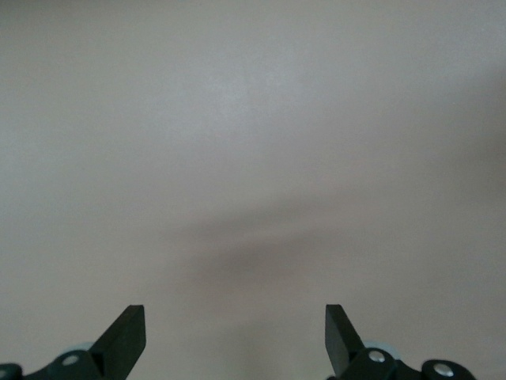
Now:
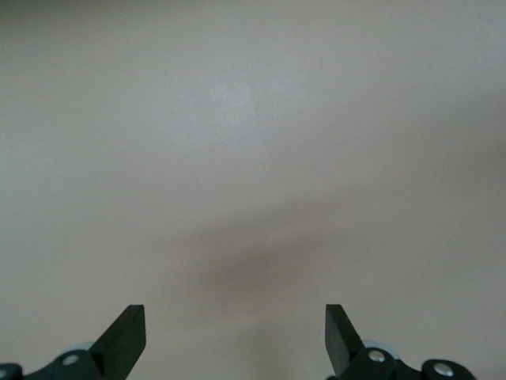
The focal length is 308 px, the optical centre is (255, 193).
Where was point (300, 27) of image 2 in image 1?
[297, 17]
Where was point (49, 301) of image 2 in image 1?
[39, 294]
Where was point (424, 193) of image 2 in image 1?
[422, 192]
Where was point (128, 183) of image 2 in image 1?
[119, 176]
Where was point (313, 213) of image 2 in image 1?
[308, 210]
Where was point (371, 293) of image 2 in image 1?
[366, 293]
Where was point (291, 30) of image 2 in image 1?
[288, 20]
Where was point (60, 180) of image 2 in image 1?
[49, 172]
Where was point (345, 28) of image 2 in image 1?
[344, 19]
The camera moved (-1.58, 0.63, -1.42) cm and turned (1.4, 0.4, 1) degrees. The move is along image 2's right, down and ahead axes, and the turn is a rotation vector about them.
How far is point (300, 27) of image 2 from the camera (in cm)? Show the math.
In image 1: (297, 17)
Lens distortion: small
With the camera's turn undone = (297, 17) rotated by (-1.4, -0.4, -1) degrees = (291, 26)
Shift in x = 291 - 300 = -9 px, too small to triangulate
Depth by eye: about 53.3 cm
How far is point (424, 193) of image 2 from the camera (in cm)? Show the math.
In image 1: (422, 192)
Lens distortion: small
With the camera's turn undone = (422, 192) rotated by (-1.4, -0.4, -1) degrees = (419, 197)
Shift in x = 419 - 424 = -5 px, too small to triangulate
Depth by eye: about 57.8 cm
